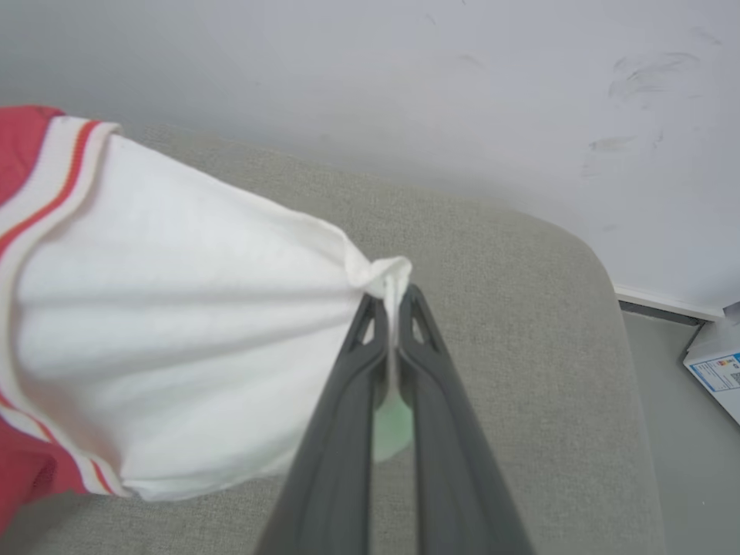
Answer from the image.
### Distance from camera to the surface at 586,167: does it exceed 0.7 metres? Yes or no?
No.

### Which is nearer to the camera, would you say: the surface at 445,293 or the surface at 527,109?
The surface at 445,293.

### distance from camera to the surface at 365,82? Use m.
0.433 metres.

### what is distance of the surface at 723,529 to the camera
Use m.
0.621 metres.

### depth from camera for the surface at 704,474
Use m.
0.665 metres.

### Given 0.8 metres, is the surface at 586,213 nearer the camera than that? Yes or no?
Yes.

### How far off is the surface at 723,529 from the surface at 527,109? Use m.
0.828 metres.

